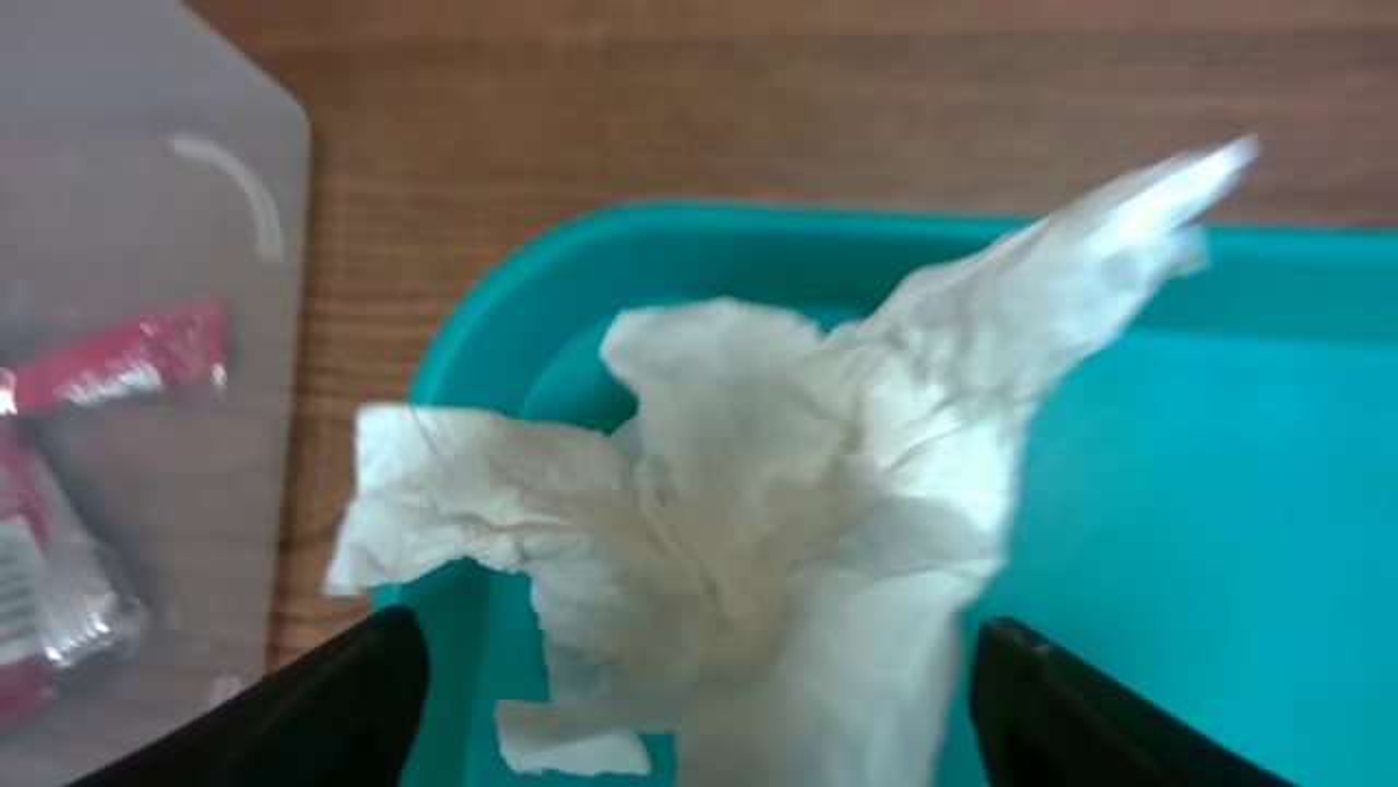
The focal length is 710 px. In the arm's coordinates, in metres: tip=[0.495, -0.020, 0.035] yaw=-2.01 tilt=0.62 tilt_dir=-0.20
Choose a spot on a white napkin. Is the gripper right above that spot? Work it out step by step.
White napkin: at (754, 545)
Spot straight below the gripper: (709, 628)
Error right in the picture ~ 0.007 m
Error up in the picture ~ 0.012 m
Picture right, in the arm's axes = (cos(yaw), sin(yaw)) = (cos(-2.01), sin(-2.01)) = (-0.425, -0.905)
Picture up, in the arm's axes = (-sin(yaw), cos(yaw)) = (0.905, -0.425)
Move = error right * picture right + error up * picture up = 0.007 * (-0.425, -0.905) + 0.012 * (0.905, -0.425) = (0.008, -0.011) m
Goal = tip + move = (0.495, -0.020) + (0.008, -0.011) = (0.503, -0.031) m
Length of the move = sqrt(0.008**2 + (-0.011)**2) = 0.014 m
Lined up (within 0.02 m)? 0.014 < 0.02, so yes
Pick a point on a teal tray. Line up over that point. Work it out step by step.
Teal tray: at (1202, 569)
Spot straight below the gripper: (709, 628)
Error right in the picture ~ 0.081 m
Error up in the picture ~ 0.008 m
Picture right, in the arm's axes = (cos(yaw), sin(yaw)) = (cos(-2.01), sin(-2.01)) = (-0.425, -0.905)
Picture up, in the arm's axes = (-sin(yaw), cos(yaw)) = (0.905, -0.425)
Move = error right * picture right + error up * picture up = 0.081 * (-0.425, -0.905) + 0.008 * (0.905, -0.425) = (-0.027, -0.077) m
Goal = tip + move = (0.495, -0.020) + (-0.027, -0.077) = (0.468, -0.097) m
Length of the move = sqrt((-0.027)**2 + (-0.077)**2) = 0.082 m
Lined up before moving (within 0.02 m)? 0.082 >= 0.02, so no
